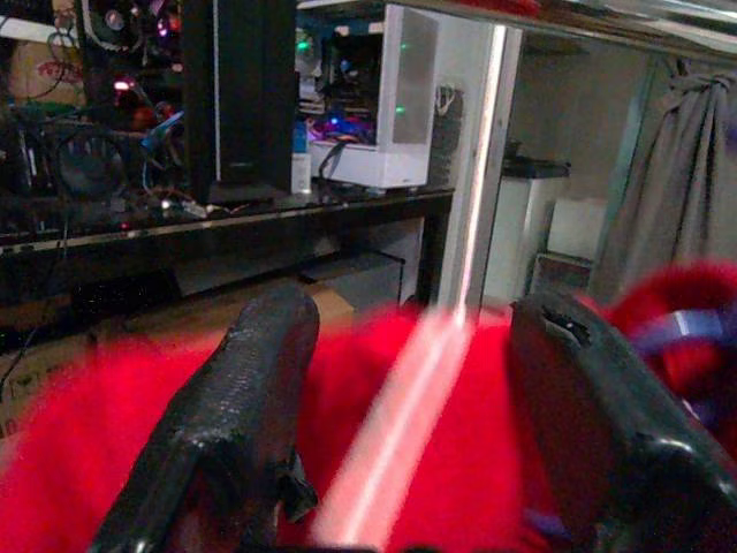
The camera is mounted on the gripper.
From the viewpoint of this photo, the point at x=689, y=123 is 39.6 inches away.
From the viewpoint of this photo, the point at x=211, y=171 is 30.0 inches away.
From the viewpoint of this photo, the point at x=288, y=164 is 33.8 inches away.
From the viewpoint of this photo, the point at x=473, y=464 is 3.9 inches away.
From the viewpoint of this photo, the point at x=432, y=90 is 42.4 inches away.
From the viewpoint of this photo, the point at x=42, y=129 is 29.4 inches away.
